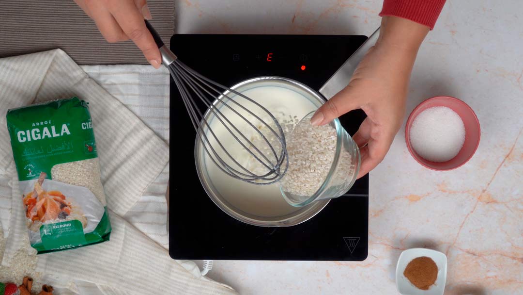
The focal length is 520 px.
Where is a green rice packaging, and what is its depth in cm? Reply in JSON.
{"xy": [59, 175], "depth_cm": 72.0}
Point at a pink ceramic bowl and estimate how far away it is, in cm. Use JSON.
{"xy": [469, 132], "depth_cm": 69.7}
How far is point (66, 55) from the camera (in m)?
0.743
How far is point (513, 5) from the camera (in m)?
0.725
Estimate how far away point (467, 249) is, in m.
0.743
